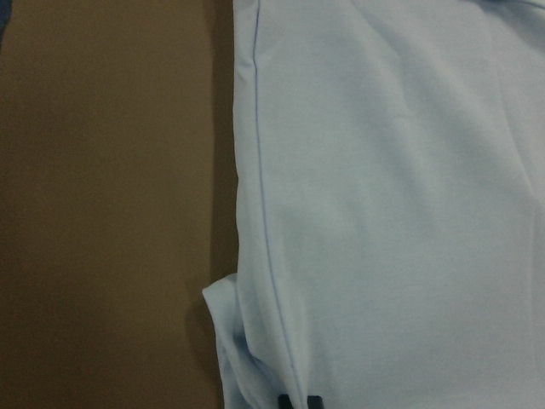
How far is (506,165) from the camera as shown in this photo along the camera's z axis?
21.1cm

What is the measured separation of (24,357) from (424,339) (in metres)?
0.17

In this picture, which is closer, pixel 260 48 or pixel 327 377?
pixel 327 377

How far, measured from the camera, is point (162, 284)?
168 millimetres

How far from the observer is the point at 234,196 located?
183mm

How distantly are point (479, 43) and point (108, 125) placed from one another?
0.20 m

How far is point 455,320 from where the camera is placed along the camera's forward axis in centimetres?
18.6

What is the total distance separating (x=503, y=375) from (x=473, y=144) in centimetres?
11.4

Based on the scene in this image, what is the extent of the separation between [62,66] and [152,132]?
5.2 cm

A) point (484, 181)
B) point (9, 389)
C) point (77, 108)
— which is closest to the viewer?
point (9, 389)

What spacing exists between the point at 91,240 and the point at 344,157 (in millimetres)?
122

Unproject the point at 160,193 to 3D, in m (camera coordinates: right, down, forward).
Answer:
(-0.050, -0.006, 0.177)

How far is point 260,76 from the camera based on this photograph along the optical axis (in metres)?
0.20

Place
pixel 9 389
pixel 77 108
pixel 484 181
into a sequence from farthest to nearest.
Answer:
1. pixel 484 181
2. pixel 77 108
3. pixel 9 389

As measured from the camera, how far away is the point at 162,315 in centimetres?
16.6

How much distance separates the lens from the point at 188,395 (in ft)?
0.53

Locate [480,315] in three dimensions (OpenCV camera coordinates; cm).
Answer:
(9.9, 5.2, 18.8)

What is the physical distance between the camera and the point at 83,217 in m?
0.17

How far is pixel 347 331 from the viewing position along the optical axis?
175 mm

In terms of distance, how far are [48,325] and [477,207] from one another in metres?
0.20

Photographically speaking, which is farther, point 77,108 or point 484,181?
point 484,181

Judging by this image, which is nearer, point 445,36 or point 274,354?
point 274,354

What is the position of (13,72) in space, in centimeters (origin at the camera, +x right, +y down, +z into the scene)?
(-11.8, -6.1, 17.9)
